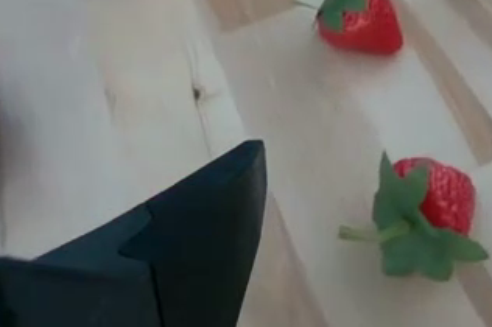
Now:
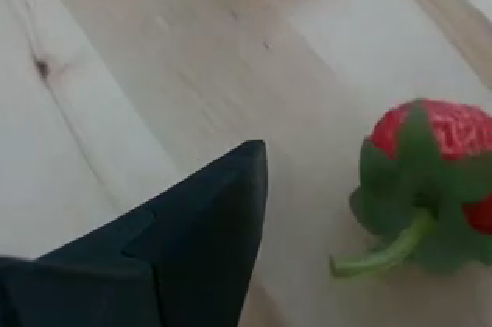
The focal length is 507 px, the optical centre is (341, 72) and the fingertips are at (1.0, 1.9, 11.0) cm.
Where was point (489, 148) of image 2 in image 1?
[452, 192]
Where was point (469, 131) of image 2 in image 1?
[442, 179]
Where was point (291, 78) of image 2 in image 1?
[346, 131]
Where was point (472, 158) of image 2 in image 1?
[440, 194]
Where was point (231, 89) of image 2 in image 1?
[307, 131]
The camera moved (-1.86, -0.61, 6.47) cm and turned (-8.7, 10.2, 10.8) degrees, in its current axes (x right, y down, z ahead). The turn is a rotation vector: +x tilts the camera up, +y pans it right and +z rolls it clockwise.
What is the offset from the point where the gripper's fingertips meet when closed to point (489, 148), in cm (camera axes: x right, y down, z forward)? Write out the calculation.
In image 1: (452, 192)
Lens distortion: small
With the camera's turn undone = (452, 192) rotated by (8.7, -10.2, -10.8) degrees = (371, 98)
Disparity in x = 371 - 489 = -118 px
Pixels from centre = 371 - 341 = 30 px
Depth = (focal length * move right - pixels from centre * move ahead) / disparity = (507 * (-1.86) - 30 * 6.47) / (-118) = (-943.02 - 194.1) / (-118) = -1137.12 / (-118) = 9.6 cm
Right of the camera = (x - centre x) * depth / focal length = (489 - 341) * 9.6 / 507 = 2.8 cm
Down from the camera = (y - centre y) * depth / focal length = (148 - 72) * 9.6 / 507 = 1.4 cm
From the fingertips = (right, down, depth) - fingertips = (2.8, 1.4, 9.6) - (1.0, 1.9, 11.0) = (1.8, -0.5, -1.4) cm
Would closing now pinch that exact spot? yes
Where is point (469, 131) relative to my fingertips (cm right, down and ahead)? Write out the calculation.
In image 1: (442, 179)
Lens distortion: small
With the camera's turn undone = (442, 179) rotated by (8.7, -10.2, -10.8) degrees = (360, 88)
Disparity in x = 360 - 469 = -109 px
Pixels from centre = 360 - 341 = 19 px
Depth = (focal length * move right - pixels from centre * move ahead) / disparity = (507 * (-1.86) - 19 * 6.47) / (-109) = (-943.02 - 122.93) / (-109) = -1065.95 / (-109) = 9.8 cm
Right of the camera = (x - centre x) * depth / focal length = (469 - 341) * 9.8 / 507 = 2.5 cm
Down from the camera = (y - centre y) * depth / focal length = (131 - 72) * 9.8 / 507 = 1.1 cm
From the fingertips = (right, down, depth) - fingertips = (2.5, 1.1, 9.8) - (1.0, 1.9, 11.0) = (1.5, -0.8, -1.2) cm
Would closing now pinch that exact spot? maybe
